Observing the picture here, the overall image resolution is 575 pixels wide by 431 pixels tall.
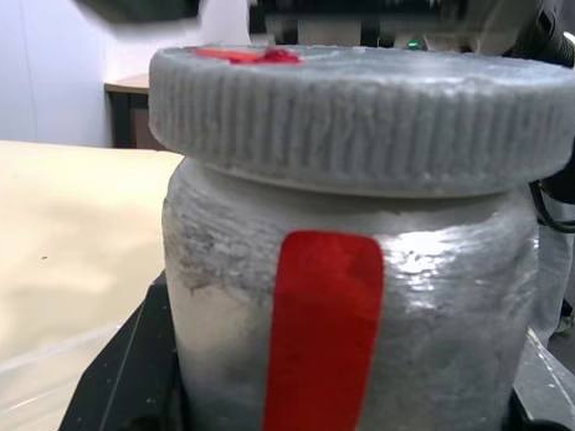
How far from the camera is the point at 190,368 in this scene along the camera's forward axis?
0.195 ft

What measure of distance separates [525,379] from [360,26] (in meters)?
0.104

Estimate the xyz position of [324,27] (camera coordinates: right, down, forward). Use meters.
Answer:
(0.011, -0.053, 0.142)

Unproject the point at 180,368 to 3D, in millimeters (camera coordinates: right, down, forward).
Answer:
(-14, 20, 62)

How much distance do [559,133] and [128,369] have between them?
0.061 metres

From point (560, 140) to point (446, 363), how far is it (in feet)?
0.100

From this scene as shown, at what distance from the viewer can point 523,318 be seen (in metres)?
0.059

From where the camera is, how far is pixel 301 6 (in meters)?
0.140

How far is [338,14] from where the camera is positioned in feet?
0.448

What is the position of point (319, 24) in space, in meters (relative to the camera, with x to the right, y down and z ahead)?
(0.009, -0.054, 0.140)

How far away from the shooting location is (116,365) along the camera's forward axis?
62 millimetres

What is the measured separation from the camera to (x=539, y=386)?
6.1 cm

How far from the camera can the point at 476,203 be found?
0.191ft

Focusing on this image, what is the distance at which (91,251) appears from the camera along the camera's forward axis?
435mm

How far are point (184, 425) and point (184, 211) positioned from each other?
0.028m

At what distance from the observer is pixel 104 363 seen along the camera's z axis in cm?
6.3

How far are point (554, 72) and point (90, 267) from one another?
0.402m

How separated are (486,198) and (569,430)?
0.094ft
